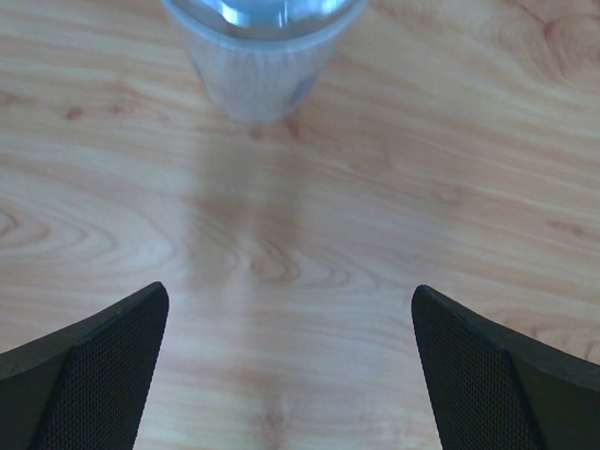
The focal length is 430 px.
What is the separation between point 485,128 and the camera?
0.250 m

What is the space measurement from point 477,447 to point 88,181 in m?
0.216

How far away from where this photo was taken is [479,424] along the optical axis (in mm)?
96

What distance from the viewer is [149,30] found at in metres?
0.224

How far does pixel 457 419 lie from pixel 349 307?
0.142m

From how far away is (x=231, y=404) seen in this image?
0.248m

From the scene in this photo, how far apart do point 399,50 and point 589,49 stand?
0.115 meters

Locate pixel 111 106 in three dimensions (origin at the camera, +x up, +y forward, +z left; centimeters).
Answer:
(6.3, 22.6, 10.0)

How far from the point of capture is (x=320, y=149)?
240 mm

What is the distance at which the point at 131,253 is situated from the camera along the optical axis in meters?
0.234

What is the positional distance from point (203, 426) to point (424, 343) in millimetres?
169

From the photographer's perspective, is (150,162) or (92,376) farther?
(150,162)

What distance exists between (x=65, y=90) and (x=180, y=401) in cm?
18.3

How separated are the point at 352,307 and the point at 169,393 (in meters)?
0.118

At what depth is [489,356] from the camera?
9.1cm

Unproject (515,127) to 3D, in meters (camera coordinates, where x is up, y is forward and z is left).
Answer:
(0.057, 0.252, -0.126)

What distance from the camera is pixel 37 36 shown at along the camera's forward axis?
21.8cm

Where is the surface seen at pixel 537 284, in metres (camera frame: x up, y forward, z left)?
(-0.037, 0.263, -0.146)

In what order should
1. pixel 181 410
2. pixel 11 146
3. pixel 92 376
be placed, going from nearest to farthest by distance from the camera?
pixel 92 376 < pixel 11 146 < pixel 181 410

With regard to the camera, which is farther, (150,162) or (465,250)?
(465,250)

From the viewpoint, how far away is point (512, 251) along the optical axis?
0.259 m

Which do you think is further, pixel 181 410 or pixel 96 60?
pixel 181 410

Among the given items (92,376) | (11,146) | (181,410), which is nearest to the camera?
(92,376)
